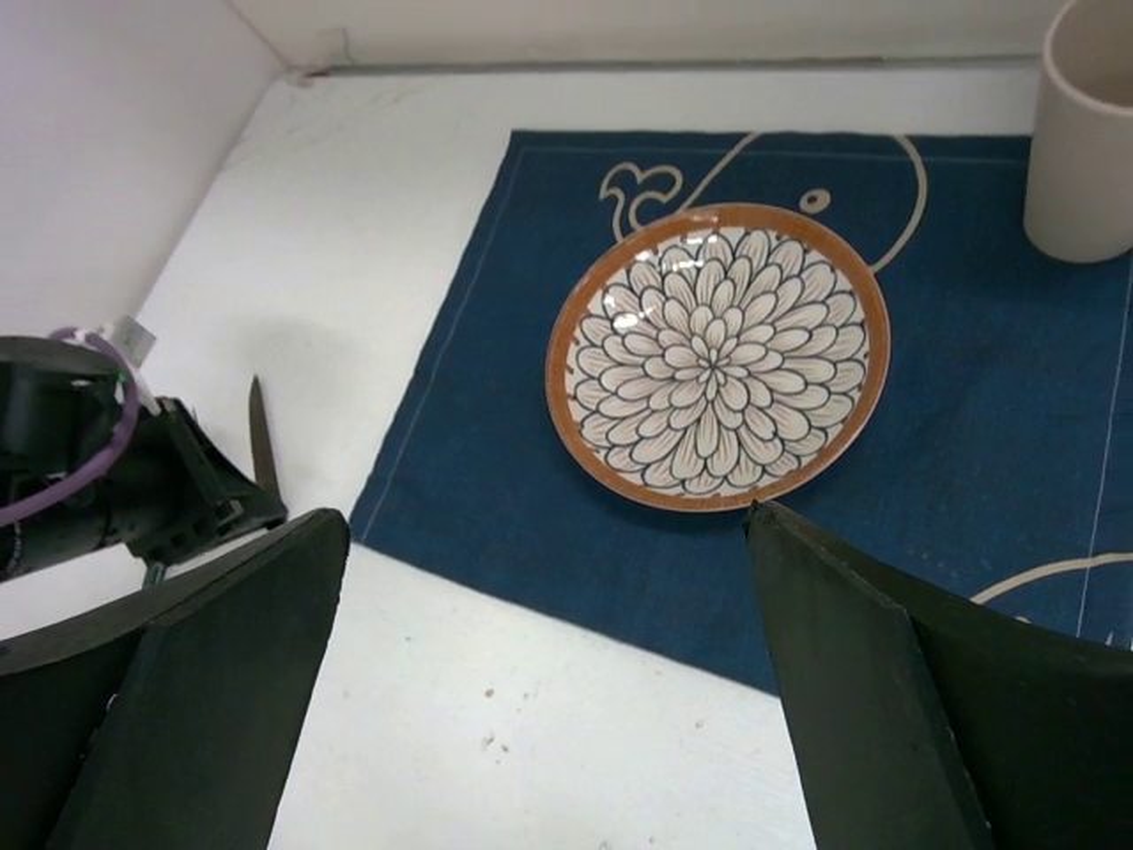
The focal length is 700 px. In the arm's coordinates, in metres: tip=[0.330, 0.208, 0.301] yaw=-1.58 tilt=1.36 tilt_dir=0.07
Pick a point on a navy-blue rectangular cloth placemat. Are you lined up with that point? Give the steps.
Navy-blue rectangular cloth placemat: pixel (985, 479)
Where the gripper would land if lowered straight down: (743, 678)
Error right in the picture ≈ 0.139 m
Error up in the picture ≈ 0.092 m
Picture right, in the arm's axes = (cos(yaw), sin(yaw)) = (cos(-1.58), sin(-1.58)) = (-0.009, -1.000)
Picture up, in the arm's axes = (-sin(yaw), cos(yaw)) = (1.000, -0.009)
Move = error right · picture right + error up · picture up = 0.139 · (-0.009, -1.000) + 0.092 · (1.000, -0.009) = (0.091, -0.140) m
Goal = tip + move = (0.330, 0.208) + (0.091, -0.140) = (0.421, 0.068) m
Distance to move = √(0.091² + (-0.140)²) = 0.167 m
Lined up (within 0.02 m)? 0.167 ≥ 0.02, so no
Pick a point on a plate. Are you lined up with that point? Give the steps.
Plate: pixel (717, 355)
Where the gripper would land if lowered straight down: (743, 678)
Error right in the picture ≈ 0.009 m, ignoring height (the point only appears left of the landing spot because of the viewpoint)
Error up in the picture ≈ 0.193 m
Picture right, in the arm's axes = (cos(yaw), sin(yaw)) = (cos(-1.58), sin(-1.58)) = (-0.009, -1.000)
Picture up, in the arm's axes = (-sin(yaw), cos(yaw)) = (1.000, -0.009)
Move = error right · picture right + error up · picture up = 0.009 · (-0.009, -1.000) + 0.193 · (1.000, -0.009) = (0.193, -0.011) m
Goal = tip + move = (0.330, 0.208) + (0.193, -0.011) = (0.523, 0.197) m
Distance to move = √(0.193² + (-0.011)²) = 0.193 m
Lined up (within 0.02 m)? 0.193 ≥ 0.02, so no
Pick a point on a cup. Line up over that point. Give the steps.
Cup: pixel (1080, 177)
Where the gripper would land if lowered straight down: (743, 678)
Error right in the picture ≈ 0.200 m
Error up in the picture ≈ 0.208 m
Picture right, in the arm's axes = (cos(yaw), sin(yaw)) = (cos(-1.58), sin(-1.58)) = (-0.009, -1.000)
Picture up, in the arm's axes = (-sin(yaw), cos(yaw)) = (1.000, -0.009)
Move = error right · picture right + error up · picture up = 0.200 · (-0.009, -1.000) + 0.208 · (1.000, -0.009) = (0.206, -0.202) m
Goal = tip + move = (0.330, 0.208) + (0.206, -0.202) = (0.536, 0.006) m
Distance to move = √(0.206² + (-0.202)²) = 0.289 m
Lined up before moving (within 0.02 m)? 0.289 ≥ 0.02, so no
